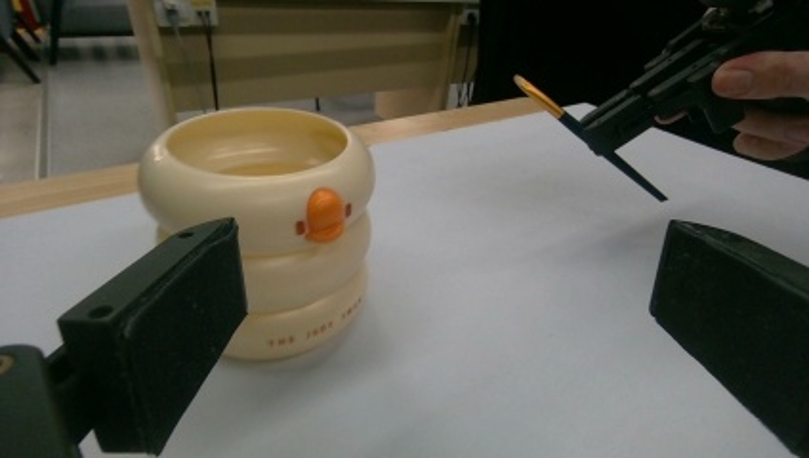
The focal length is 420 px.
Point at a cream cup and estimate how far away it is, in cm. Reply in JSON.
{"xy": [258, 220], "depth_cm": 15.9}
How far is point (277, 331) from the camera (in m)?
0.193
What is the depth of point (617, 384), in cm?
21.8
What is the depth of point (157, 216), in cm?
16.8
